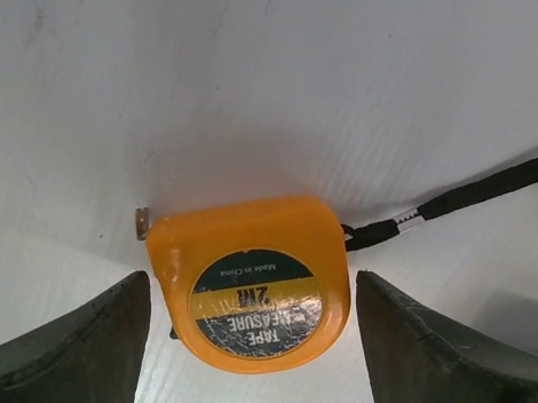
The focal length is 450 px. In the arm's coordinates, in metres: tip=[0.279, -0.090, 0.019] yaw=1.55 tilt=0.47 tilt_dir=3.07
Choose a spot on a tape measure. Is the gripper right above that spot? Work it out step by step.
Tape measure: at (253, 276)
Where the gripper would land: (251, 284)
Offset right in the image ~ 0.001 m
Offset up in the image ~ 0.010 m
Image right, in the arm's axes = (cos(yaw), sin(yaw)) = (cos(1.55), sin(1.55)) = (0.021, 1.000)
Image up, in the arm's axes = (-sin(yaw), cos(yaw)) = (-1.000, 0.021)
Move = offset right * image right + offset up * image up = 0.001 * (0.021, 1.000) + 0.010 * (-1.000, 0.021) = (-0.010, 0.001) m
New position = tip + move = (0.279, -0.090) + (-0.010, 0.001) = (0.269, -0.089) m
Distance to move = sqrt((-0.010)**2 + 0.001**2) = 0.010 m
Lined up (within 0.02 m)? 0.010 < 0.02, so yes
